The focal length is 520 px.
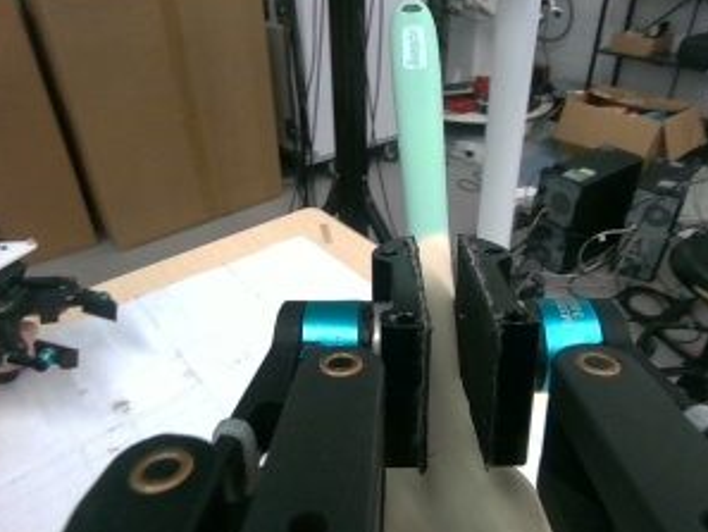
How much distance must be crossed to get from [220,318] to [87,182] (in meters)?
1.671

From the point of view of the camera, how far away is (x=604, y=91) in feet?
9.304

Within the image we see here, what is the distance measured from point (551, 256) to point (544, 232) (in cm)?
9.0

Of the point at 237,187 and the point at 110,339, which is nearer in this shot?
the point at 110,339

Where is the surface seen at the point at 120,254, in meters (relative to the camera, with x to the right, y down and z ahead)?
(-0.905, -0.047, 2.063)

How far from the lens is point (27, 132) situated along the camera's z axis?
5.854ft

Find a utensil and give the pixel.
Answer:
(418, 120)

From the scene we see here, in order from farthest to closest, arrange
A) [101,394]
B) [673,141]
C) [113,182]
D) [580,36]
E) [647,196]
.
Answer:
[580,36], [673,141], [113,182], [647,196], [101,394]

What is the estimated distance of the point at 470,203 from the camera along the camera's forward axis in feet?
7.860

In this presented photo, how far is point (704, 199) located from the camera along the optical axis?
2.337 metres

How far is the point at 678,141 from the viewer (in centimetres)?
247.5

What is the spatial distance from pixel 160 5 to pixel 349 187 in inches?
35.69

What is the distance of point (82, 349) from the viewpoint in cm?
63.3

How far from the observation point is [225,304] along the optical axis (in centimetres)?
69.3

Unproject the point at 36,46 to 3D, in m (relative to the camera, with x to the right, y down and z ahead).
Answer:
(-1.042, -0.724, 1.751)

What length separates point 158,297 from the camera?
71.3 cm

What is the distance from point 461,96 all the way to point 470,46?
0.373 meters

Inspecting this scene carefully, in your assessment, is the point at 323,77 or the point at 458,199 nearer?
the point at 323,77
